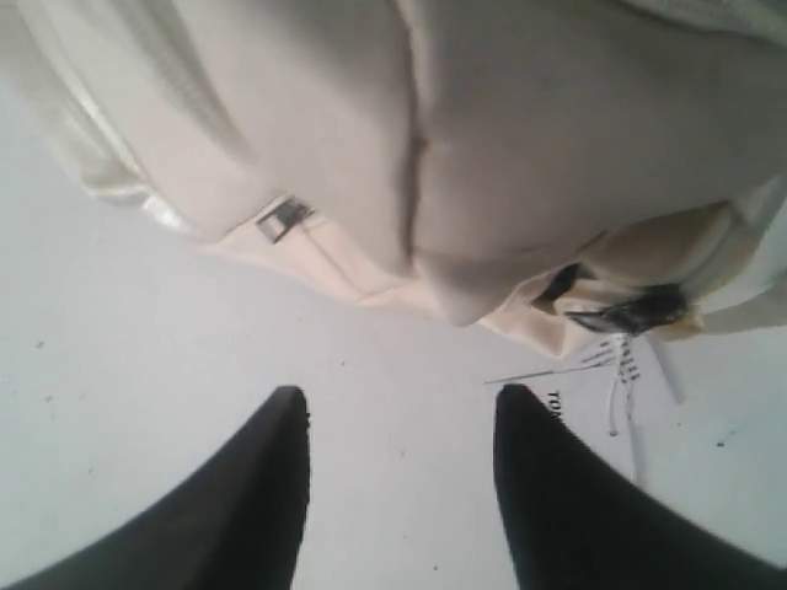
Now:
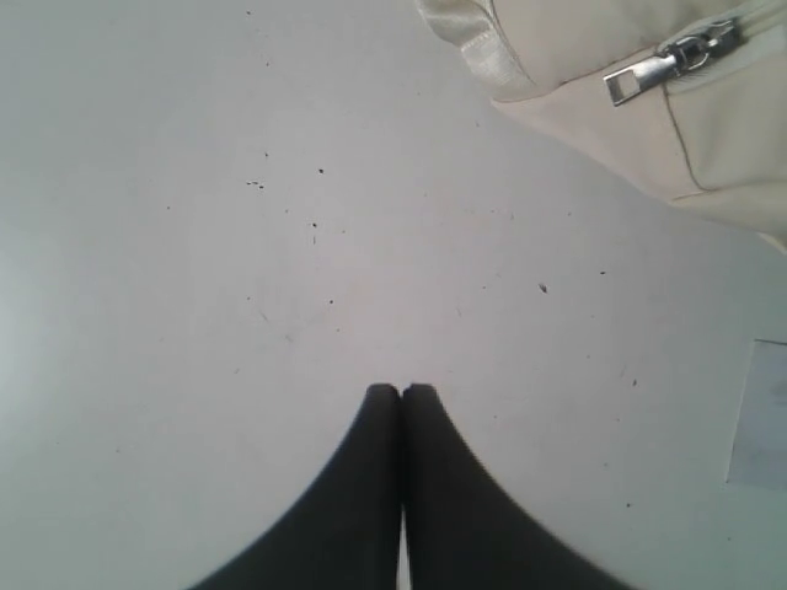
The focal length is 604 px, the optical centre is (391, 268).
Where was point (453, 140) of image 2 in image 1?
[170, 286]
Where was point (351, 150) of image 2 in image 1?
[68, 322]
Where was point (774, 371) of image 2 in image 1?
hidden
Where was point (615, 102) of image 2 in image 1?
[273, 240]
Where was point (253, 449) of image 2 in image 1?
out of view
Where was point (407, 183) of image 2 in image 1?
[137, 338]
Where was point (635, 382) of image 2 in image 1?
[402, 455]
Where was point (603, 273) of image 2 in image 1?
[345, 367]
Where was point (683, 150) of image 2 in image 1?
[337, 268]
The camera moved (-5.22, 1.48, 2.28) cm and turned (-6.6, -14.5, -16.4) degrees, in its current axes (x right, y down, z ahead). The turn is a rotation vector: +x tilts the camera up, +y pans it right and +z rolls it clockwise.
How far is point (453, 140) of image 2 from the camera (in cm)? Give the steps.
Same point in image 1: (170, 286)
Lens distortion: small
Without the rotation = (170, 286) rotated by (6.6, 14.5, 16.4) degrees = (342, 179)
Shift in x = 342 - 453 = -111 px
Pixels from centre = 342 - 391 = -49 px
Depth = (focal length * move right - pixels from centre * move ahead) / shift = (604 * (-5.22) - (-49) * 2.28) / (-111) = (-3152.88 - (-111.72)) / (-111) = -3041.16 / (-111) = 27.4 cm
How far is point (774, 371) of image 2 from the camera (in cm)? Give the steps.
Same point in image 1: hidden, so can't triangulate
Estimated depth ~ 26.8 cm
